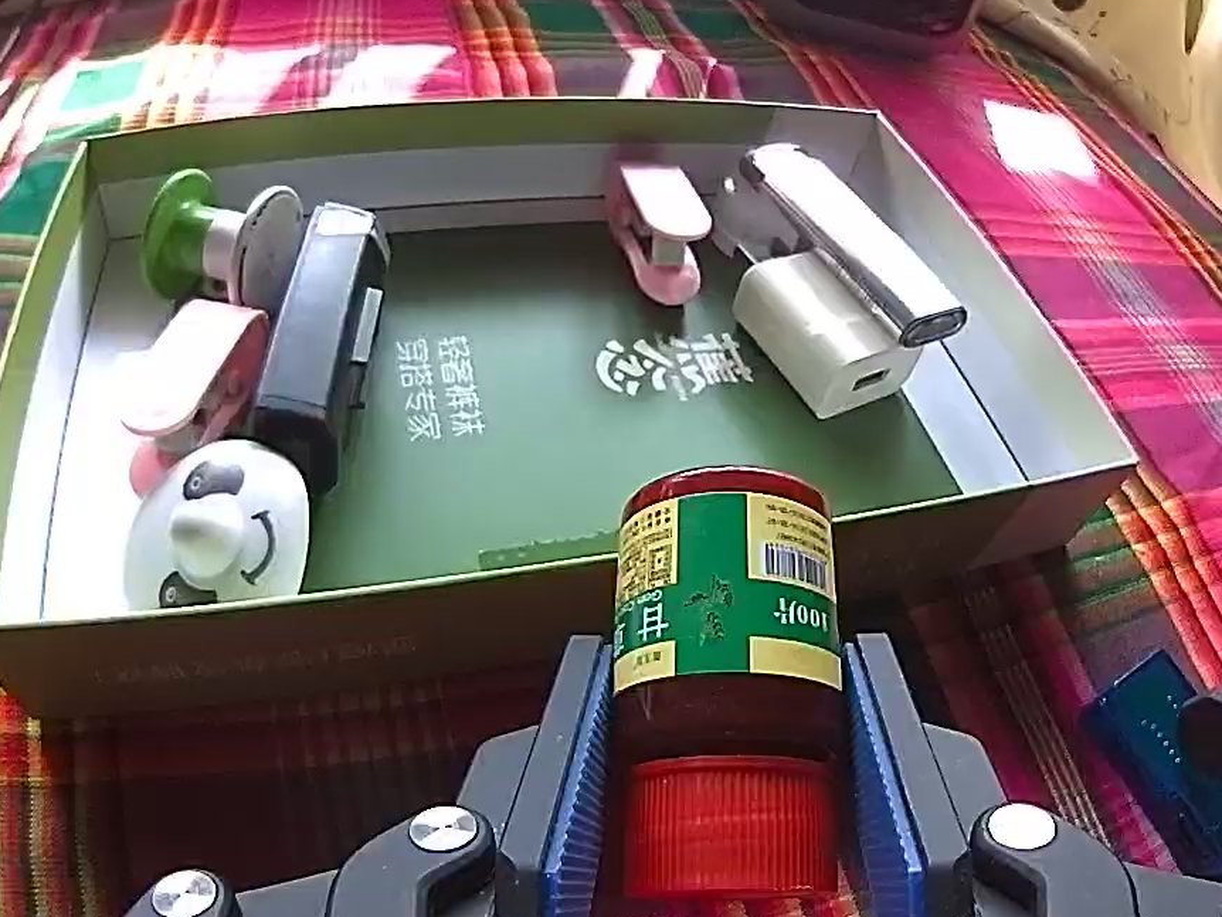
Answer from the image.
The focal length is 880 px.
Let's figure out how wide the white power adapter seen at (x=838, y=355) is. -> approx. 2.8 centimetres
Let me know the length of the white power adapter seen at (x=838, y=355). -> approx. 4.9 centimetres
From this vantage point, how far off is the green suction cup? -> approx. 18.0 centimetres
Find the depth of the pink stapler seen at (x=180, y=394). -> approx. 14.9 centimetres
